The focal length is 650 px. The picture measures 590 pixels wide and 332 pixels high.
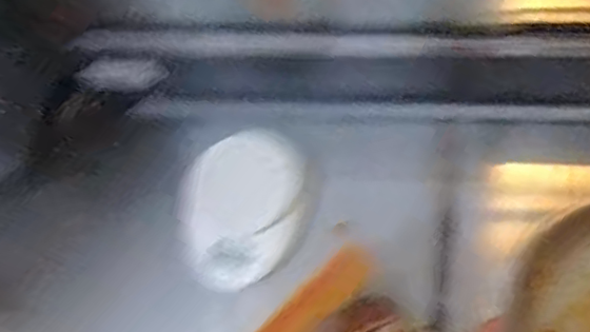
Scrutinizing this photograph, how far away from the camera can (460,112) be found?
26.41 inches

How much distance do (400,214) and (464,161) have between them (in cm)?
9.5

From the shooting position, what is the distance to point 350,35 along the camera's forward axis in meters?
0.631

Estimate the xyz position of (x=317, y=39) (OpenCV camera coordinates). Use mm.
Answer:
(24, -121, 635)

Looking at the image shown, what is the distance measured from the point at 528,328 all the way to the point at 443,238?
0.454ft

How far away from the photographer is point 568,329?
0.538 metres

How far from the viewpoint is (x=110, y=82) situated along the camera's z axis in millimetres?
729

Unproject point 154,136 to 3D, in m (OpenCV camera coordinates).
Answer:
(-0.143, -0.031, 0.751)

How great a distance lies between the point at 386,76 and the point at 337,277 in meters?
0.260

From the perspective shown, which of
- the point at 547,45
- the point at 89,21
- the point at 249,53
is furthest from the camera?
the point at 89,21

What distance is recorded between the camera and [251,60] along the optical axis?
0.654 metres

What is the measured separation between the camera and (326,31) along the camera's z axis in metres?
0.628

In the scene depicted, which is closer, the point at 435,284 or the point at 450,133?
the point at 435,284

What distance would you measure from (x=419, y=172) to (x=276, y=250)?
6.66 inches

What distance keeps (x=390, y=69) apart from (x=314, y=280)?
0.268m

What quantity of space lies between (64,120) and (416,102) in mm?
374

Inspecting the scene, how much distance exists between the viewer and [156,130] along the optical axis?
749 mm

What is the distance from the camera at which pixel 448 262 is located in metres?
0.603

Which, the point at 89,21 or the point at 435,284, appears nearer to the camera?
the point at 435,284

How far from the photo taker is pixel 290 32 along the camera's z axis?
0.627 metres

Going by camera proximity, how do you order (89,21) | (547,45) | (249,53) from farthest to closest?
(89,21) > (249,53) > (547,45)

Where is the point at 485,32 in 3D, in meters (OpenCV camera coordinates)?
(0.168, -0.120, 0.556)

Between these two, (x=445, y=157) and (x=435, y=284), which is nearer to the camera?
(x=435, y=284)
